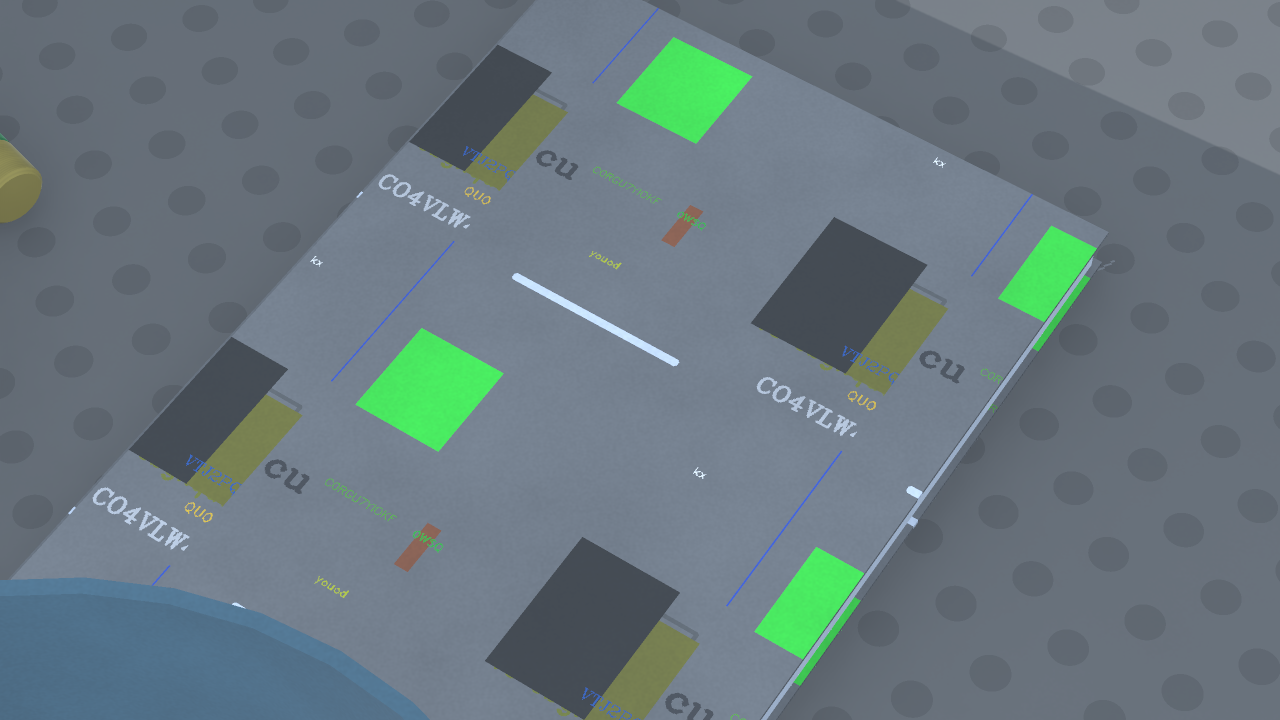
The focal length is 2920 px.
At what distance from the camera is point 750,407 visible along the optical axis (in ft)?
1.932

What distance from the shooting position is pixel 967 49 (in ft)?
2.162

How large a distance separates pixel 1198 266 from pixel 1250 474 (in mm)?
53

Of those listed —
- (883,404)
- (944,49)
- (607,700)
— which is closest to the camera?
(607,700)

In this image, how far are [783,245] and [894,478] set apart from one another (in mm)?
61

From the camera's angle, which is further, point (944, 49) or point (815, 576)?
point (944, 49)

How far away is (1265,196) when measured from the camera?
2.084 feet

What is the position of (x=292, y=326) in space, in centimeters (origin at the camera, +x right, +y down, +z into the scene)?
(-7.1, -0.7, 60.0)

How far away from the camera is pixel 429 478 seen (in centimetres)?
57.9

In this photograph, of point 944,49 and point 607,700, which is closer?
point 607,700

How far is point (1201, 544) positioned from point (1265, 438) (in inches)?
1.18

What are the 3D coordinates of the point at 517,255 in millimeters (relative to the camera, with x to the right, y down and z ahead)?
(-26, -22, 611)

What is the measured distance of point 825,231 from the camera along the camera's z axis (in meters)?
0.615

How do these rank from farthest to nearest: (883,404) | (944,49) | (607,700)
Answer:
(944,49), (883,404), (607,700)

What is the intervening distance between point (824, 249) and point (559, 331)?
5.9 centimetres

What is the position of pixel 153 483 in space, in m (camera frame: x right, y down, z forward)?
(-0.096, 0.024, 0.578)

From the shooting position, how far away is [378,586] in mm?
565

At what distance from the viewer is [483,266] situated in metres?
0.609

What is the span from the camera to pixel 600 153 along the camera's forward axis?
626 mm

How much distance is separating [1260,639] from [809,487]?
9.3 centimetres

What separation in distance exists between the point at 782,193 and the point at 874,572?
89 mm

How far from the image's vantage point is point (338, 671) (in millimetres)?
459
